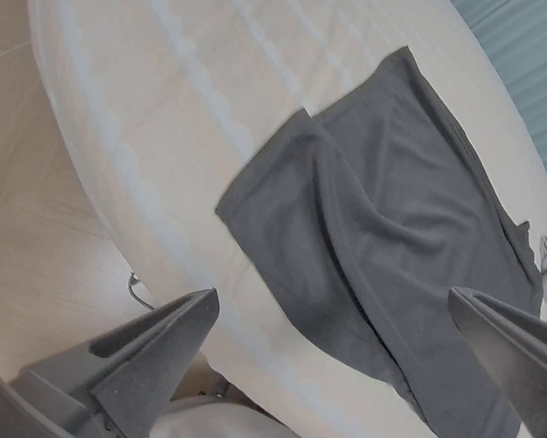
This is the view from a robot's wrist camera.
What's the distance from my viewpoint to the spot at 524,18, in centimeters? Approximately 60.2 cm.
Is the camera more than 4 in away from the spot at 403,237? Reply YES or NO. YES.
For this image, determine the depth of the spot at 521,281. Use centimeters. Approximately 33.2 cm.
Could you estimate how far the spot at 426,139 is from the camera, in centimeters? Approximately 27.0 cm.
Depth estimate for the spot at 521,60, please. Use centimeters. Approximately 75.6 cm.
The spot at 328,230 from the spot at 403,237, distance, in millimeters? Approximately 85 mm.
